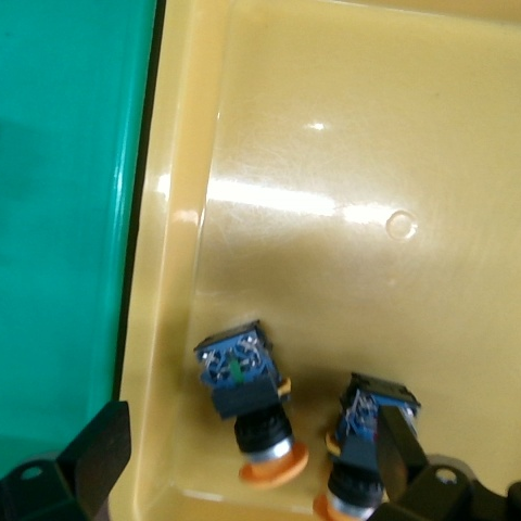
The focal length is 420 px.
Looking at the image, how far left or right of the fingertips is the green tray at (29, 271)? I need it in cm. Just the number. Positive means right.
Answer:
-13.1
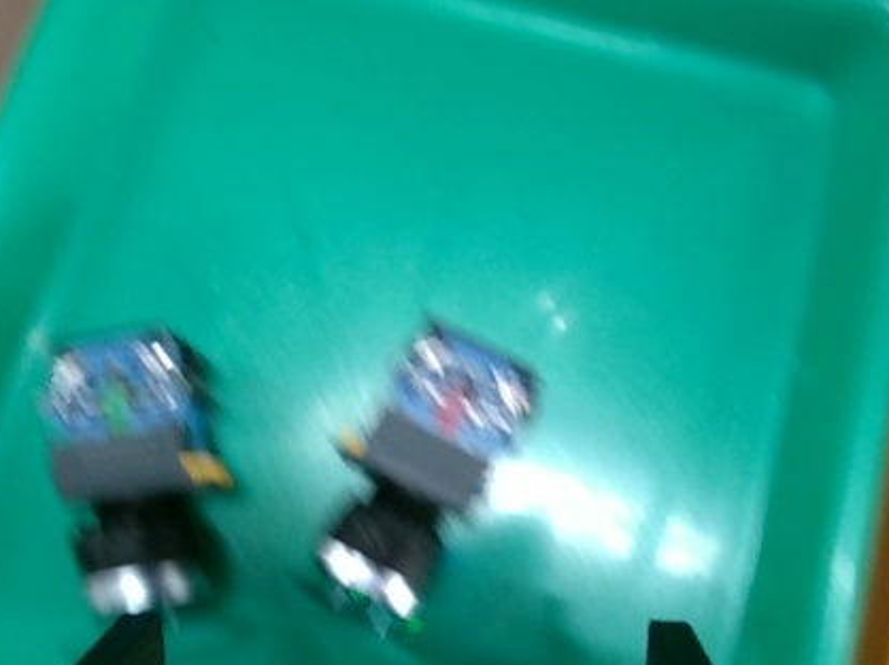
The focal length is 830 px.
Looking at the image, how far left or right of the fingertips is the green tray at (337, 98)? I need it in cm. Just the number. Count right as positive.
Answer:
-2.8
